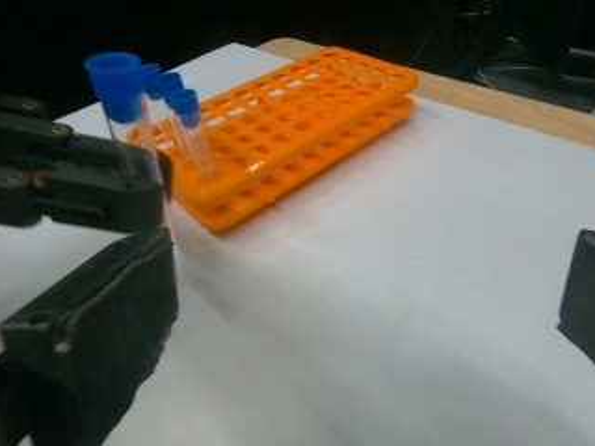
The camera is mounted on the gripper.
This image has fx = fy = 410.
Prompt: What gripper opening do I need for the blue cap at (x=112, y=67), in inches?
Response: 0.6in

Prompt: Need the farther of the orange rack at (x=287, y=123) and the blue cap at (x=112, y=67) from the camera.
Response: The orange rack

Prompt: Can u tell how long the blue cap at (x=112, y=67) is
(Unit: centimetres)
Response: 2.3cm

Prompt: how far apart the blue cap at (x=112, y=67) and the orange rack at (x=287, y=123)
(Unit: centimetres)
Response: 20.8cm

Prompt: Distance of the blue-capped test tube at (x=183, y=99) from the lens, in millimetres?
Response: 240mm

